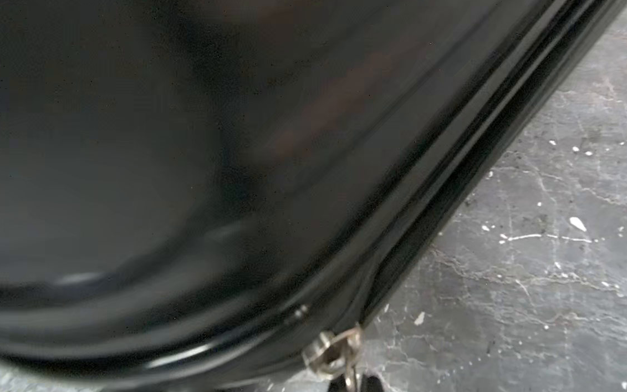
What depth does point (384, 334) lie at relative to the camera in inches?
7.36

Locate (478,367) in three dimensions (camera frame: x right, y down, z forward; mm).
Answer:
(80, 77, 172)

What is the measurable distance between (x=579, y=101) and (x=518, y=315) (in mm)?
139

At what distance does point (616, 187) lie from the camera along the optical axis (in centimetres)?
19.3

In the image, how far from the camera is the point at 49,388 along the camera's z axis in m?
0.207

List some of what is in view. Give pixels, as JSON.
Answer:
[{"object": "zipper", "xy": [540, 77]}]

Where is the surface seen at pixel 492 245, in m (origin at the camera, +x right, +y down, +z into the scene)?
(0.099, 0.025, 0.194)

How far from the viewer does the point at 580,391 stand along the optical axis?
0.160 meters

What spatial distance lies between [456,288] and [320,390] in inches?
3.22

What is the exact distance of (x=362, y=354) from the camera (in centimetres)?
18.5

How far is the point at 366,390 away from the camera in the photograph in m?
0.086

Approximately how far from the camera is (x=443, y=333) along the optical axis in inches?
7.14

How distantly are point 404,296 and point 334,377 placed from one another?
103mm

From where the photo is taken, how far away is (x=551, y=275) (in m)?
0.181
